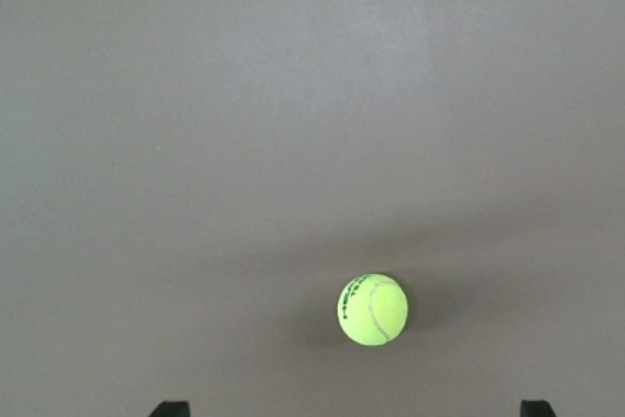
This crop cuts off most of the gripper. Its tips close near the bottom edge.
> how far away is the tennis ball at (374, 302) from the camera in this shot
500 millimetres.
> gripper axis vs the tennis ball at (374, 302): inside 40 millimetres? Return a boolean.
False
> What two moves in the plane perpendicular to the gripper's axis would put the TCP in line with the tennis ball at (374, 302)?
Left 7 millimetres / down 57 millimetres.
